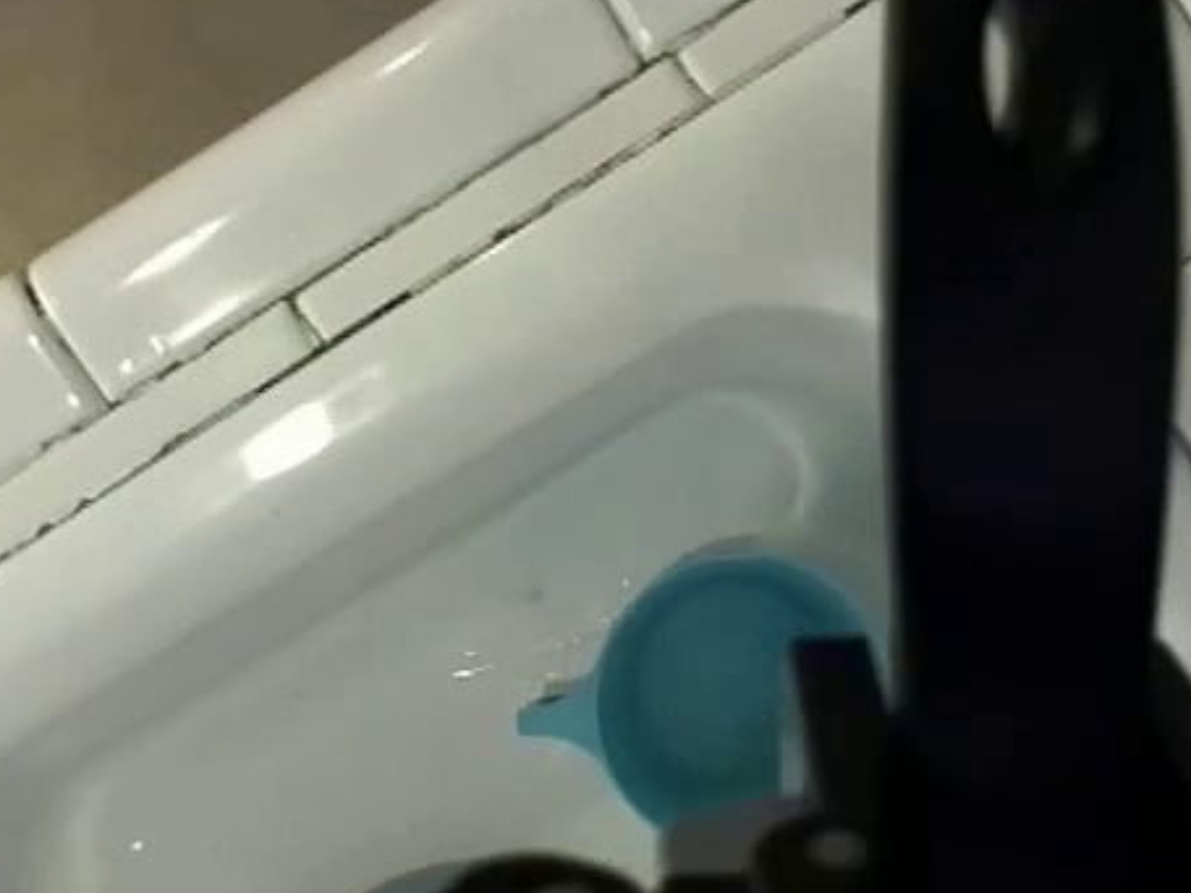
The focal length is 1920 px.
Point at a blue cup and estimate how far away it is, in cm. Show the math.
Pixel: (676, 705)
Edge pixels: (614, 787), (823, 578)
Size in the image = √((823 − 614)² + (787 − 578)²) = 296 px
Physical size ≈ 9.6 cm
Distance from the camera = focal length × physical size / size in the image = 1920 × 9.6 / 296 = 62.3 cm
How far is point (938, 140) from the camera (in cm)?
12.8
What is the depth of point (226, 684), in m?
0.654
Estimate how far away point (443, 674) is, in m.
0.661
